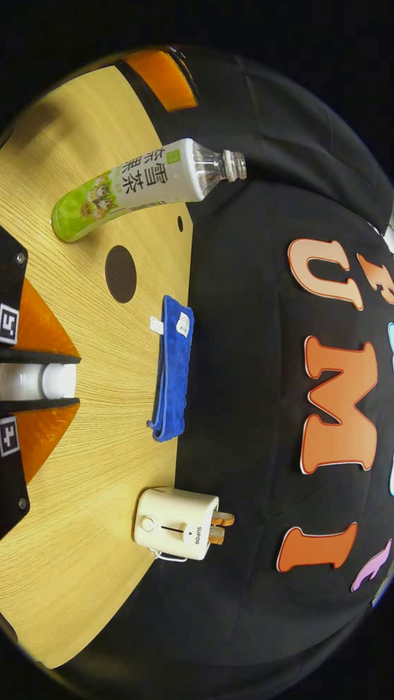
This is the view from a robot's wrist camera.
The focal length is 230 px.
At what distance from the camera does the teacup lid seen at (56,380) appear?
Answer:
0.112 m.
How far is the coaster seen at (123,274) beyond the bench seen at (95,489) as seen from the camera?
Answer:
0.084 m.
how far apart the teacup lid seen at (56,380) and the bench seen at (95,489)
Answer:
0.212 m.
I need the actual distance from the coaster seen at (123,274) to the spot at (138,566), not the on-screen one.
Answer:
0.593 m.
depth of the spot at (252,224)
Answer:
0.657 m.
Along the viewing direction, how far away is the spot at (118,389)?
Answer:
0.314 m.
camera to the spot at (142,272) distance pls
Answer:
0.384 m.
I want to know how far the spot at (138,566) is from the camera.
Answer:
0.312 m.
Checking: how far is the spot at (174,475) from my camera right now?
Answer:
0.571 m.
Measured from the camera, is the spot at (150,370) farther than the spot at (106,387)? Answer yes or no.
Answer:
Yes.
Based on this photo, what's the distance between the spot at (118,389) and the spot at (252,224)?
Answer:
0.683 m.
